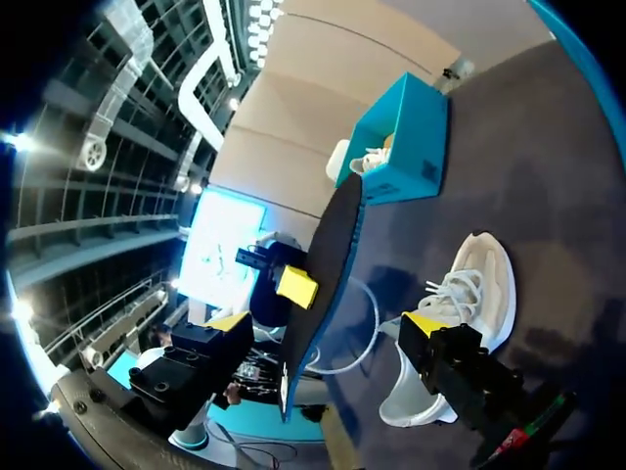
Between the surface at (x=411, y=201) and the surface at (x=491, y=180), how far is it?
A. 1.2 feet
B. 0.8 feet
C. 1.9 feet
B
What is the true 3D distance from the surface at (x=160, y=148) to the surface at (x=387, y=357)?
A. 10.1 feet
B. 5.1 feet
C. 19.9 feet
D. 2.6 feet
C
Which of these is closer to the viewer: the surface at (x=411, y=201) or the surface at (x=491, y=180)?
A. the surface at (x=491, y=180)
B. the surface at (x=411, y=201)
A
How far is the surface at (x=259, y=94) located from the surface at (x=256, y=166)?
A. 5.2 feet
B. 2.8 feet
B
Can you see whether the surface at (x=387, y=357) or the surface at (x=160, y=148) is farther from the camera?
A. the surface at (x=387, y=357)
B. the surface at (x=160, y=148)
B
How far from the camera would you say the surface at (x=259, y=94) is?
A. 10.5 feet
B. 5.7 feet
B
